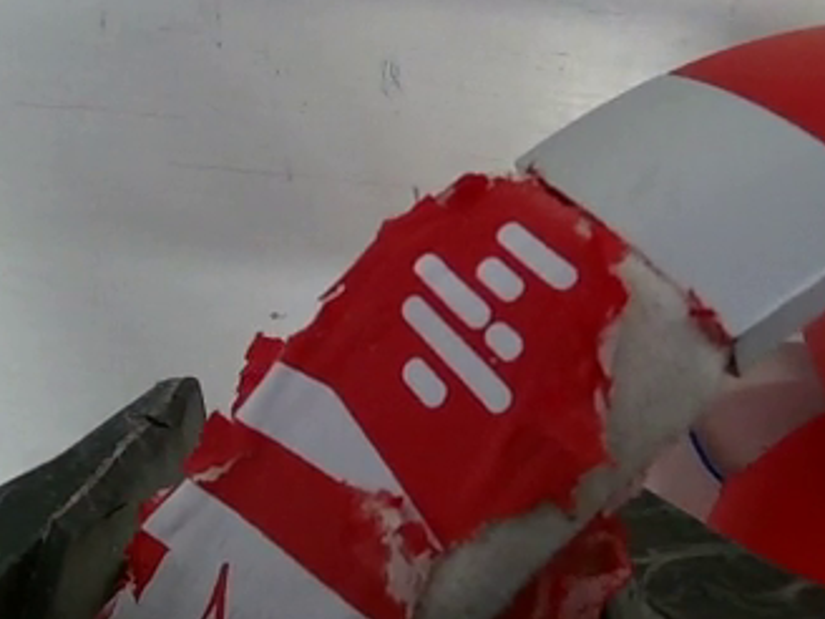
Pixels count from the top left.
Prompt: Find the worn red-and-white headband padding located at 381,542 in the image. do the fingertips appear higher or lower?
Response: Higher.

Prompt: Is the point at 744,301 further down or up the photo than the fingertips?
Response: Up.

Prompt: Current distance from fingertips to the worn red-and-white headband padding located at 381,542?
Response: Roughly 7.9 cm.

